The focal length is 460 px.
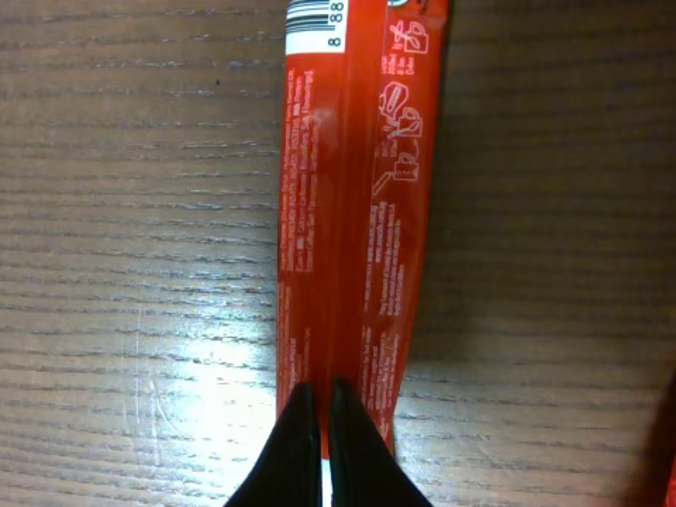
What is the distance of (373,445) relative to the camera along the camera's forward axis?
0.066m

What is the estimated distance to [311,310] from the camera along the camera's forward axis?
0.093 metres

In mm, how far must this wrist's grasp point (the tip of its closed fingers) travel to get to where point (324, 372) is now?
10

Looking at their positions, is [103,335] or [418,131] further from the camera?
[103,335]

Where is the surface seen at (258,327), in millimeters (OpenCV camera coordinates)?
(-19, 17, 107)

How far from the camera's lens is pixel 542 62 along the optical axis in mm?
94

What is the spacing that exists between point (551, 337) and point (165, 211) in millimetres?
92

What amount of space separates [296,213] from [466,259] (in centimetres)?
3.9

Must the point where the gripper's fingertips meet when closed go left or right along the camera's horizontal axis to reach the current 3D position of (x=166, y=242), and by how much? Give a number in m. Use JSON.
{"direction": "left", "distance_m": 0.034}

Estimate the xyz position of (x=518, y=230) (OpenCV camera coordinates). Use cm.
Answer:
(3.9, -0.5, 10.0)

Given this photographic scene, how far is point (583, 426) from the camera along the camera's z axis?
107 millimetres

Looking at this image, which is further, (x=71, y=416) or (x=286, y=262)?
(x=71, y=416)

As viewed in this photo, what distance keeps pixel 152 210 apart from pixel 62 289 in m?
0.032

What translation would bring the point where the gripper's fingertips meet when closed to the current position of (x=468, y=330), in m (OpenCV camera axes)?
(0.035, -0.017, 0.010)

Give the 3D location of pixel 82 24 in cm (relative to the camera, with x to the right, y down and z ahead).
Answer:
(-5.7, -5.1, 9.7)

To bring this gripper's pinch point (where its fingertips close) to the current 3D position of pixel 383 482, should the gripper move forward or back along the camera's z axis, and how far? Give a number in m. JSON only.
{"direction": "back", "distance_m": 0.037}

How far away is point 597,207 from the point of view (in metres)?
0.098

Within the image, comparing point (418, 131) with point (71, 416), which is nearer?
point (418, 131)

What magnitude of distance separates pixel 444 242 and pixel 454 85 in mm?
33

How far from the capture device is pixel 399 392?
102mm

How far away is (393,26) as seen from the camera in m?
0.085

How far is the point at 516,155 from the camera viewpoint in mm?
97

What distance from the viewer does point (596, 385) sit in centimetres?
10.5

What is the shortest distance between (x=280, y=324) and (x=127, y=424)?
5.4 centimetres

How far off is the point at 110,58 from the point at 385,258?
0.246 ft
